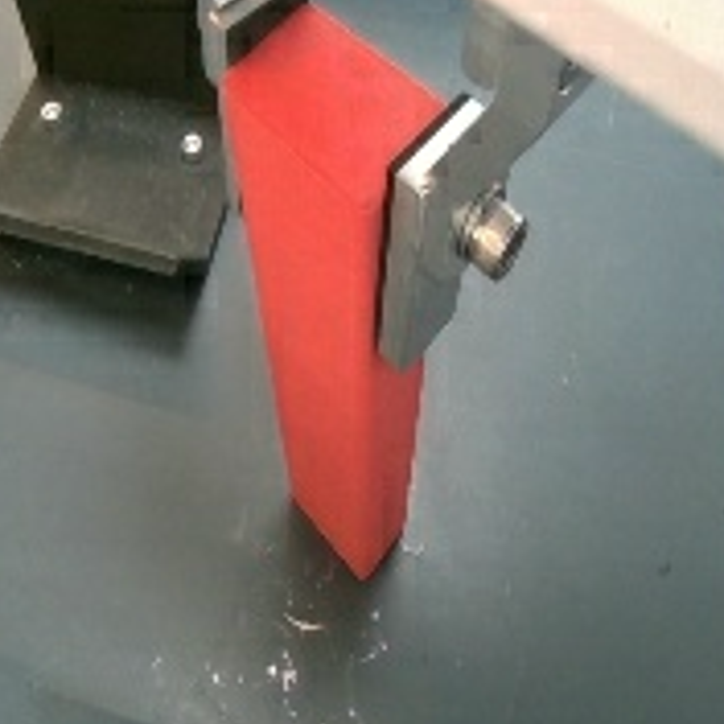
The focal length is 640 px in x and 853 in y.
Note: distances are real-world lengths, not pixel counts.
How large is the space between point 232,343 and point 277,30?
6.19 inches

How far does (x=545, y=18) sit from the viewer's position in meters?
0.07

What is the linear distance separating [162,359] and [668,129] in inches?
10.75

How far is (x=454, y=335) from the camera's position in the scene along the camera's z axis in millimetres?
288

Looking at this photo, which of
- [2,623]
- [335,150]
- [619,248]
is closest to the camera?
[335,150]

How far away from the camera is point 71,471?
24.8 centimetres

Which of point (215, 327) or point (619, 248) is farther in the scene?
point (619, 248)

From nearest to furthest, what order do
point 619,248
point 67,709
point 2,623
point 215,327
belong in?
point 67,709 < point 2,623 < point 215,327 < point 619,248

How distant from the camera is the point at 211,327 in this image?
280 millimetres

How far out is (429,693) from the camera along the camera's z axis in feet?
0.74

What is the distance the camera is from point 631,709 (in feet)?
0.75

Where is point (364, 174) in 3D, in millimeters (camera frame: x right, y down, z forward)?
(0, -26, 118)

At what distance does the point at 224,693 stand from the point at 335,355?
0.383 ft

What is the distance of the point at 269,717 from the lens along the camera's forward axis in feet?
0.71

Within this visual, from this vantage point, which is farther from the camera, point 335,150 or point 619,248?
point 619,248

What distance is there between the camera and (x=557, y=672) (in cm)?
23.2

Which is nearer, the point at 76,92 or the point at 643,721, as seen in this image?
the point at 643,721

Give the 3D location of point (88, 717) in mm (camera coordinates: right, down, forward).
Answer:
(-88, 86, 198)

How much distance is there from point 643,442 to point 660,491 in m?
0.02

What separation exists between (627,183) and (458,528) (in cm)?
16.9

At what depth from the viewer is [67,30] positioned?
308 millimetres

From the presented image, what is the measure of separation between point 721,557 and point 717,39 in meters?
0.23

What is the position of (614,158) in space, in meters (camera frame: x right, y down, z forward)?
(0.128, -0.078, 0.339)
